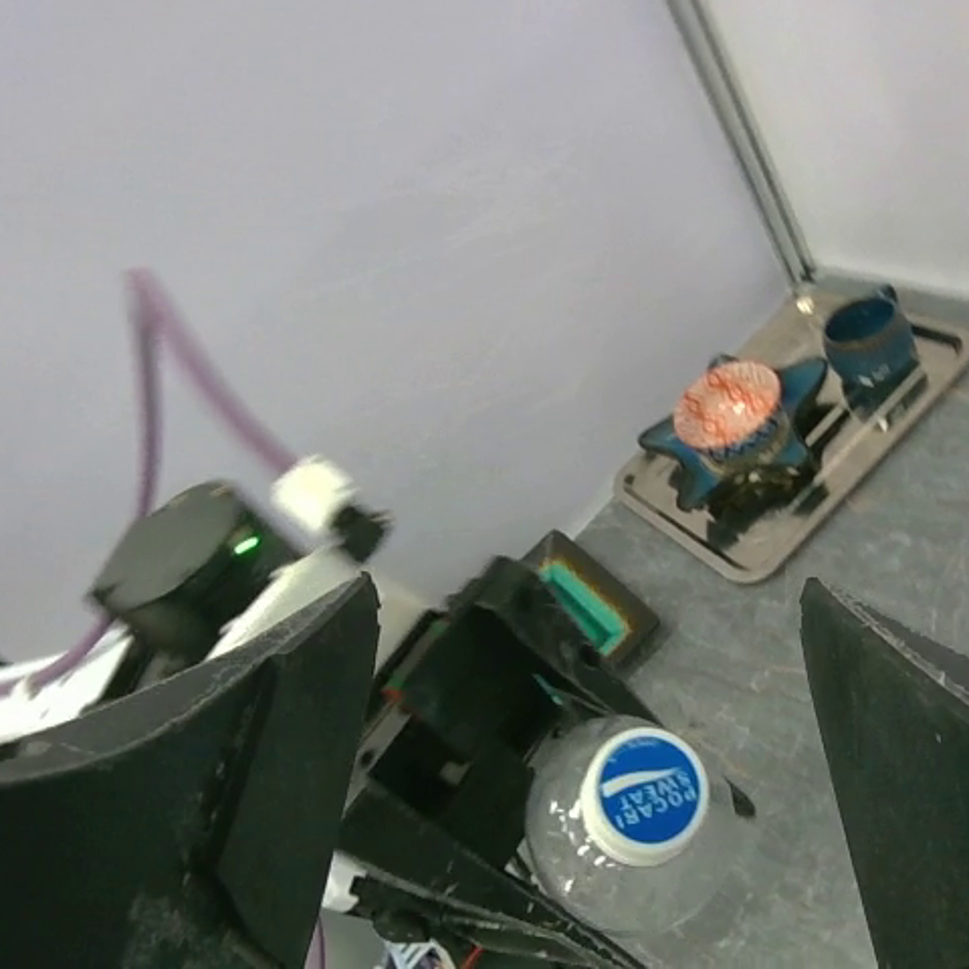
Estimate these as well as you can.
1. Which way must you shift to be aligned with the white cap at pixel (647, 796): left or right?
Right
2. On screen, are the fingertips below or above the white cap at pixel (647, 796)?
Above
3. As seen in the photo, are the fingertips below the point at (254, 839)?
No
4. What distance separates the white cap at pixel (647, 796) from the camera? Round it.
0.19 meters
